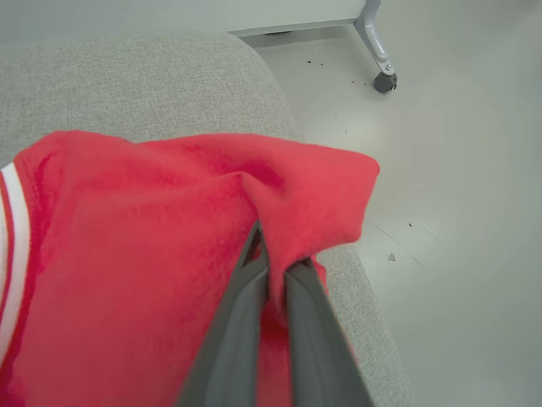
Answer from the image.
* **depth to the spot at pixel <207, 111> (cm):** 22.9
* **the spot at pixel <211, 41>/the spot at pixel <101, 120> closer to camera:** spot at pixel <101, 120>
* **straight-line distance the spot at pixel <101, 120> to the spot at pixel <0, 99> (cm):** 8.1
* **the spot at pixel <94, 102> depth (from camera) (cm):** 22.5
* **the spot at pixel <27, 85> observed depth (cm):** 21.7
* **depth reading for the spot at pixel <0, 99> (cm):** 20.6
